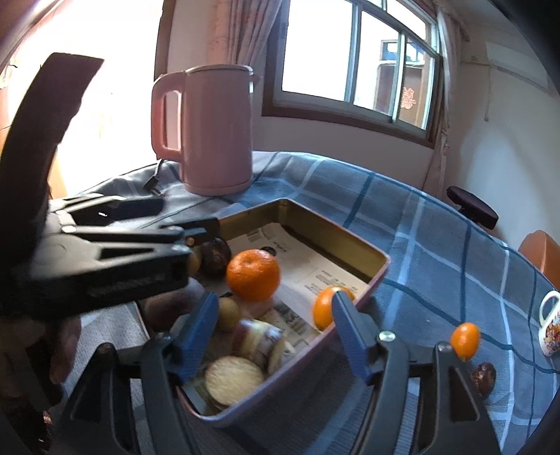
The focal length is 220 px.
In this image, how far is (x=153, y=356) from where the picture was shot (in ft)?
0.20

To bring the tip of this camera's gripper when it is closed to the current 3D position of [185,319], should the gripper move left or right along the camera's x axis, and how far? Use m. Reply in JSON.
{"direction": "left", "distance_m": 0.041}

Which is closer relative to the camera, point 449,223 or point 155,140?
point 449,223

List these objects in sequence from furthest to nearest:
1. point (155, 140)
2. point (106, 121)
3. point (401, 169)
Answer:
point (401, 169) > point (106, 121) > point (155, 140)

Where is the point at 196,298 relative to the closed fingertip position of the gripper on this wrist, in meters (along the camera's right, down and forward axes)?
(-0.053, 0.003, 0.005)

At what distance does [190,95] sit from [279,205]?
23.6 centimetres

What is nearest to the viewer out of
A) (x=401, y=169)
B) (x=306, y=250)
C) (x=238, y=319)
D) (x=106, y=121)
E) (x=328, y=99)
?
(x=238, y=319)

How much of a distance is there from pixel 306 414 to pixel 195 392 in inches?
3.02

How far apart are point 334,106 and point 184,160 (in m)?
1.21

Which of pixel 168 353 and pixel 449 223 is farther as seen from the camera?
pixel 449 223

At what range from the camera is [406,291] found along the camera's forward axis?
0.664ft

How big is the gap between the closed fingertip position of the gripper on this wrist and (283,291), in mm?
73

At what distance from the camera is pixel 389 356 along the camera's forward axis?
0.06 meters

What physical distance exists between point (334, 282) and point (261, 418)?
0.484 feet

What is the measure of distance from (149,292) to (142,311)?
0.07 meters

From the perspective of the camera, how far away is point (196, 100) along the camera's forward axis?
0.893 ft

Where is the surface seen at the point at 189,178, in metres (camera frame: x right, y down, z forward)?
(-0.149, -0.109, 0.352)

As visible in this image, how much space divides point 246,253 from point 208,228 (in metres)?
0.05

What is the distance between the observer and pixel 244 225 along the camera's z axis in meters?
0.24

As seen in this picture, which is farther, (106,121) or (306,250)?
(106,121)

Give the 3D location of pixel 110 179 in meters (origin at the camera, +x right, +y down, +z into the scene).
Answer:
(-0.327, -0.120, 0.327)

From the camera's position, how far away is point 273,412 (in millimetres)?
109

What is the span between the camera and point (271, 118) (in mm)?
1010

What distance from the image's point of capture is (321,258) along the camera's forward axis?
241mm

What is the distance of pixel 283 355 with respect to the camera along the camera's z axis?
0.480 ft

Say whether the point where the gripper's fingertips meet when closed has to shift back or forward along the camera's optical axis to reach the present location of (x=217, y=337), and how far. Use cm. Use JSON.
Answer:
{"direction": "forward", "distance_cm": 2.1}

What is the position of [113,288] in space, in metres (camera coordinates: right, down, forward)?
(-0.061, 0.019, 0.063)
